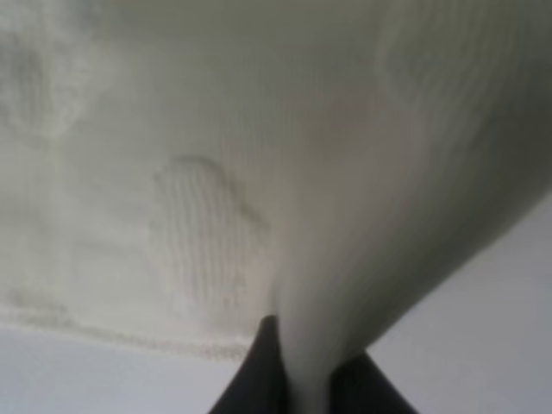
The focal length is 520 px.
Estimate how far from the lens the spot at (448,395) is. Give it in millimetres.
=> 127 millimetres.
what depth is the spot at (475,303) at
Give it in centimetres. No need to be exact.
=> 12 centimetres.
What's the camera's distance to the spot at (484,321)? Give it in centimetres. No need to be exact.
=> 12 centimetres.
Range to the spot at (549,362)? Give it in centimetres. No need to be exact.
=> 12 centimetres.
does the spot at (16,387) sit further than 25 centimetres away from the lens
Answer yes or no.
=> No.
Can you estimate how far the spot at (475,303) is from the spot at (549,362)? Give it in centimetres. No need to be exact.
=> 2 centimetres.
